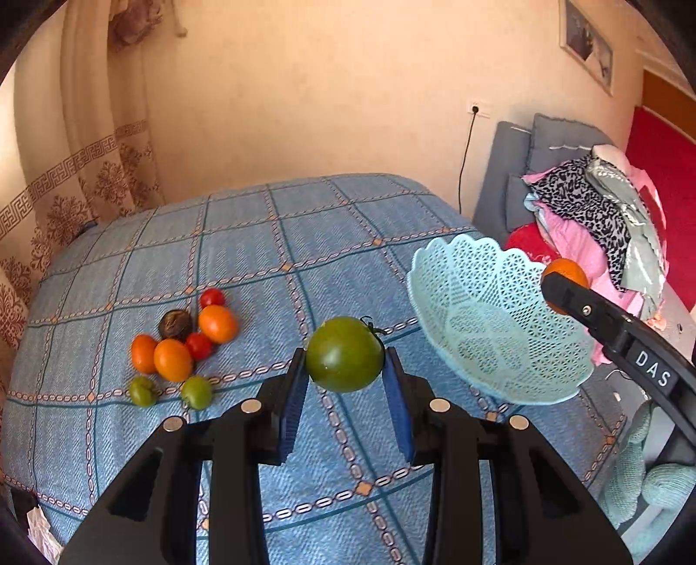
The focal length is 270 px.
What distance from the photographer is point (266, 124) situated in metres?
0.896

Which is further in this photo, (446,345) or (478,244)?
(478,244)

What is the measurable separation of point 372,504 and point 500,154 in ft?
5.296

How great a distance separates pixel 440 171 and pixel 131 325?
143.7cm

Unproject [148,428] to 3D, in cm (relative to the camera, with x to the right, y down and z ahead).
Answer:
(-17.6, 12.7, 16.6)

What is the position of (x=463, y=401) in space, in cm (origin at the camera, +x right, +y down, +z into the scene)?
(10.5, 10.3, 20.7)

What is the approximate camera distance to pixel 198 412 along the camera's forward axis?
7.43 inches

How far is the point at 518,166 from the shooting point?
3.858 ft

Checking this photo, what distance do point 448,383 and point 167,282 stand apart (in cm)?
34.6

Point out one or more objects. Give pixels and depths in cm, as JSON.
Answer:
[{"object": "basket", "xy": [492, 321], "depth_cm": 26.6}, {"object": "blue checked bedspread", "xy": [244, 256], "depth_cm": 33.4}, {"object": "large green tomato", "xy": [345, 353], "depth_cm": 10.5}]

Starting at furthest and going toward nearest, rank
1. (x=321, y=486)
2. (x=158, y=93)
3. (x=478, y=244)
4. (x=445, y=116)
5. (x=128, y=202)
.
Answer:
(x=445, y=116)
(x=158, y=93)
(x=128, y=202)
(x=478, y=244)
(x=321, y=486)

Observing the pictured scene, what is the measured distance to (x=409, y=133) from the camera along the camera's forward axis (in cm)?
108.4

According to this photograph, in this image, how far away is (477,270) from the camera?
30.0cm

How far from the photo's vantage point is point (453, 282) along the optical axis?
0.292 metres

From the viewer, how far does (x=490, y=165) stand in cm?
127.2

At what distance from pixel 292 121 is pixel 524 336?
3.526ft

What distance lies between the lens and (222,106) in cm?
78.6

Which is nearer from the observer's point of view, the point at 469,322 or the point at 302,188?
the point at 469,322
